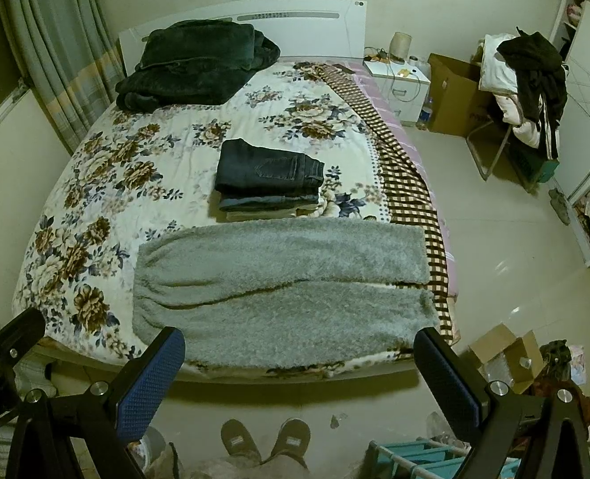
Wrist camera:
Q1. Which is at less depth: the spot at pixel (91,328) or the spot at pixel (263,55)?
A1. the spot at pixel (91,328)

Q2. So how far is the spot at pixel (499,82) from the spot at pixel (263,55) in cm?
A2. 160.3 centimeters

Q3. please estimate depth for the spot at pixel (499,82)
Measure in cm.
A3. 119.0 centimeters

